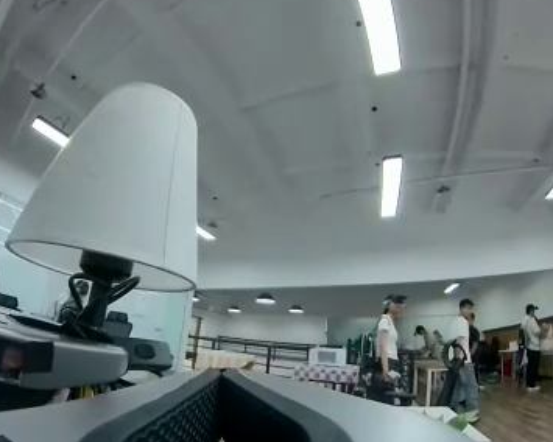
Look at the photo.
Question: i need the depth for the point at 229,61
1: 0.95 m
2: 2.26 m
3: 0.62 m
4: 1.47 m
Answer: 2

Question: At what distance from the camera does the point at 301,215 appear?
1: 1.12 m
2: 4.98 m
3: 2.36 m
4: 0.53 m
Answer: 2

Question: What depth would a depth sensor at the camera report for the point at 343,266?
1: 0.93 m
2: 4.47 m
3: 2.04 m
Answer: 2

Question: What's the additional depth of the point at 318,218 compared with the point at 287,185?
1: 1.52 m
2: 0.80 m
Answer: 2

Question: The point at 318,218 from the point at 229,61, distance?
1: 6.60 m
2: 1.77 m
3: 12.75 m
4: 3.42 m
Answer: 4

